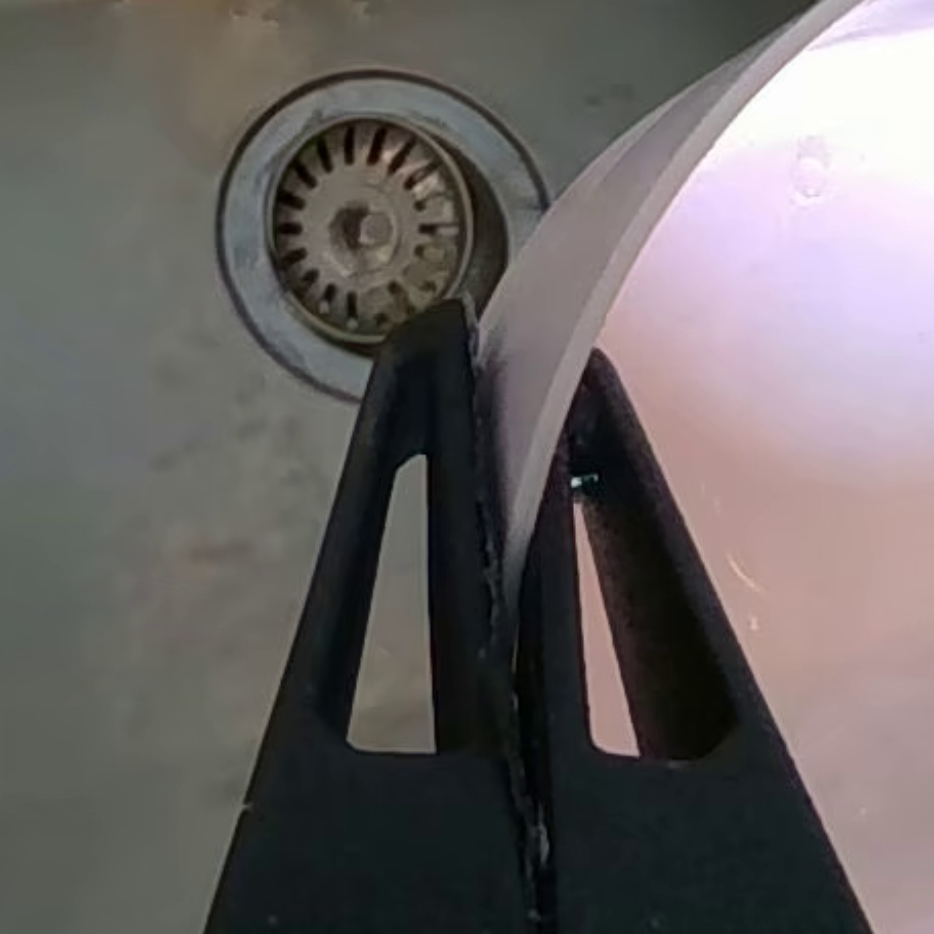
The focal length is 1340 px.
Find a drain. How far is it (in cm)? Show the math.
Pixel: (386, 193)
Edge pixels: (238, 308), (490, 118)
Size in pixels = sqrt((490 - 238)^2 + (308 - 118)^2) = 316 px
Real size: about 11.0 cm
Depth = focal length * real size / size in pixels = 1340 * 11.0 / 316 = 46.6 cm
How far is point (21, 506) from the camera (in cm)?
40.5
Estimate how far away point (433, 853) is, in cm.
7.9
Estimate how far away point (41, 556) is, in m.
0.403
